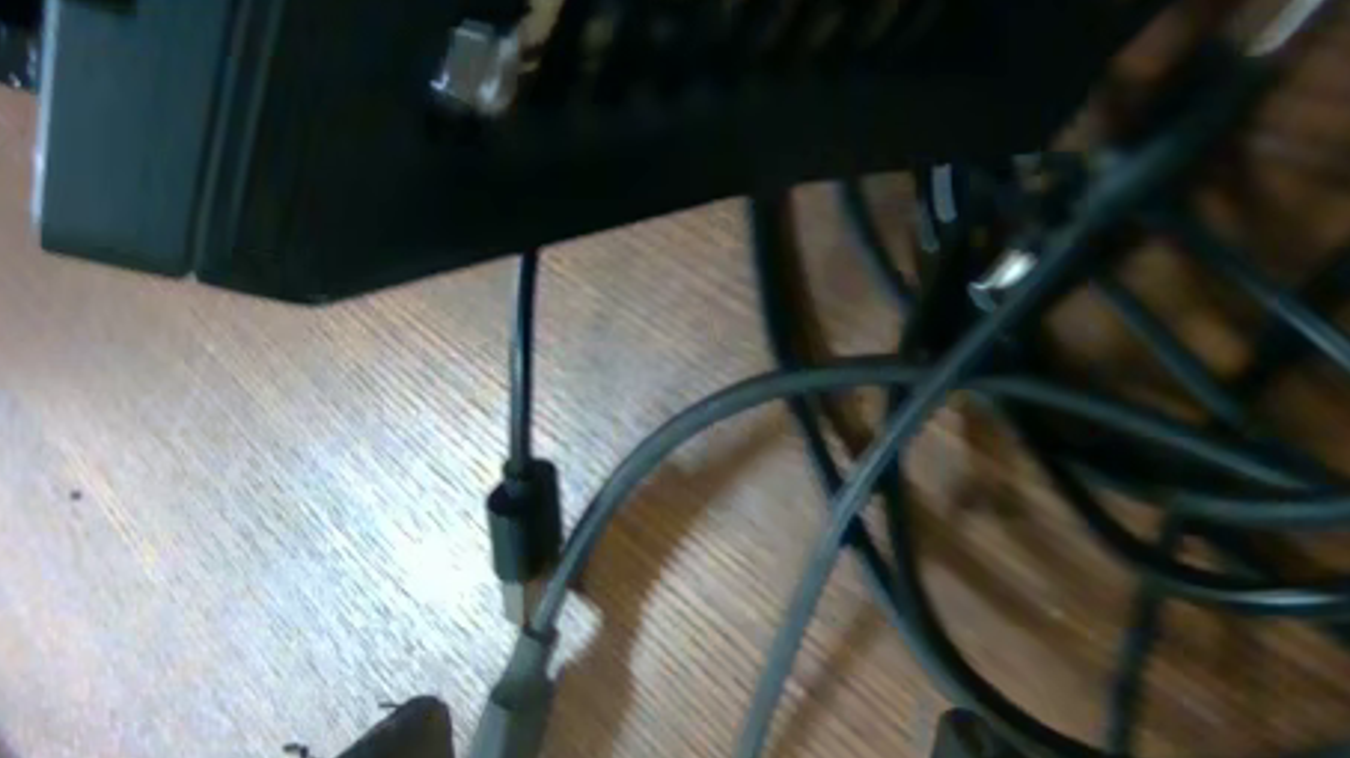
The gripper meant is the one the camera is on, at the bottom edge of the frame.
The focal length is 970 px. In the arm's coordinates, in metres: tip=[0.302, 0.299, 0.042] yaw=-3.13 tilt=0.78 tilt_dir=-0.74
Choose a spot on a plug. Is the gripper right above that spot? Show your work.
Plug: pixel (506, 744)
Where the gripper would land: (905, 670)
Gap right in the picture ≈ -0.070 m
Gap up in the picture ≈ -0.021 m
Picture right, in the arm's axes = (cos(yaw), sin(yaw)) = (cos(-3.13), sin(-3.13)) = (-1.000, -0.012)
Picture up, in the arm's axes = (-sin(yaw), cos(yaw)) = (0.012, -1.000)
Move = gap right · picture right + gap up · picture up = -0.070 · (-1.000, -0.012) + (-0.021) · (0.012, -1.000) = (0.070, 0.022) m
New position = tip + move = (0.302, 0.299) + (0.070, 0.022) = (0.372, 0.321) m
Length of the move = √(0.070² + 0.022²) = 0.073 m
Lined up (within 0.02 m)? 0.073 ≥ 0.02, so no
